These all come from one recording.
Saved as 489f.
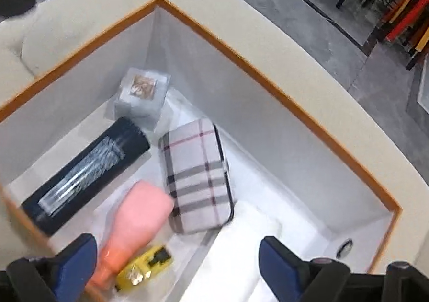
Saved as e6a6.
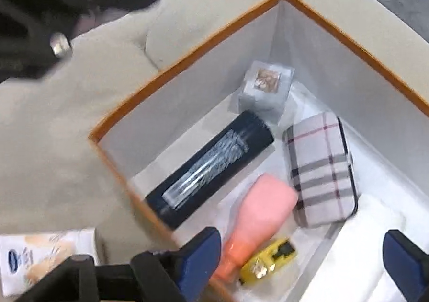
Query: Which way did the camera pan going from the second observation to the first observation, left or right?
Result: right
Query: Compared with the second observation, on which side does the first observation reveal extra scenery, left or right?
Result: right
